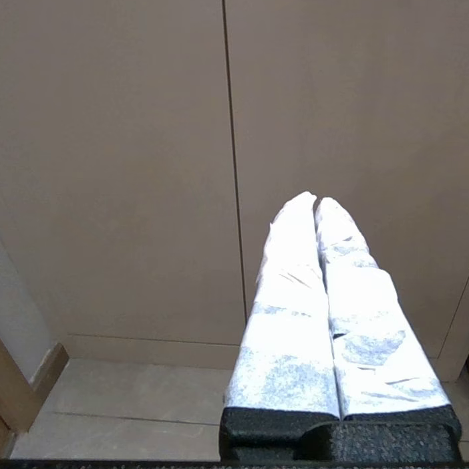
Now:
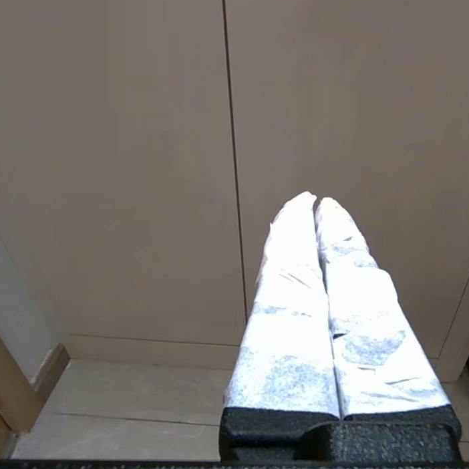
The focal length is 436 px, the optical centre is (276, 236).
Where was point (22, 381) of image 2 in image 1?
[21, 380]
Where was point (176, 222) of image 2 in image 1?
[175, 222]
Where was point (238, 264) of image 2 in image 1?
[237, 263]
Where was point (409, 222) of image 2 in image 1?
[409, 222]
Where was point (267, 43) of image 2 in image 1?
[266, 42]
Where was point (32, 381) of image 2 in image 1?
[31, 381]
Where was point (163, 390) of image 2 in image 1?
[162, 390]
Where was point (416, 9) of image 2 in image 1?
[416, 9]
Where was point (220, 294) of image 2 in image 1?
[219, 294]
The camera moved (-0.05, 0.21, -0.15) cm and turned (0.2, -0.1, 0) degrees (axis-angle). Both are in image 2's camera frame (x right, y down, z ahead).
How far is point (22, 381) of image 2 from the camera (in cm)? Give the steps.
Match in image 1: (21, 380)
Lens distortion: small
Corrected for the turn = (21, 380) rotated by (-0.2, 0.1, 0) degrees = (22, 382)
Shift in y = 382 - 381 = 1 px, too small to triangulate
Estimated depth ~ 89.0 cm
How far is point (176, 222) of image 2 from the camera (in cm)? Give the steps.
Match in image 1: (175, 222)
Lens distortion: small
Corrected for the turn = (175, 222) rotated by (-0.2, 0.1, 0) degrees = (176, 224)
Shift in y = 224 - 222 = 2 px, too small to triangulate
Estimated depth ~ 76.3 cm
